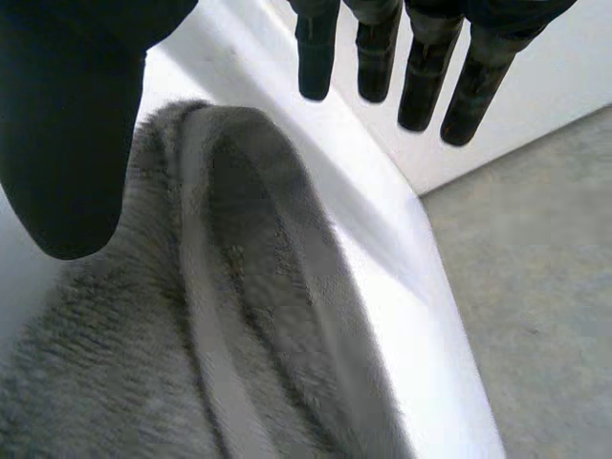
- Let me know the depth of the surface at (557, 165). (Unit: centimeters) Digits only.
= 70.7
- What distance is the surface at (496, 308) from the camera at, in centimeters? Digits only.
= 64.2
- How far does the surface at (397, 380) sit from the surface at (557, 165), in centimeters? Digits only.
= 59.3
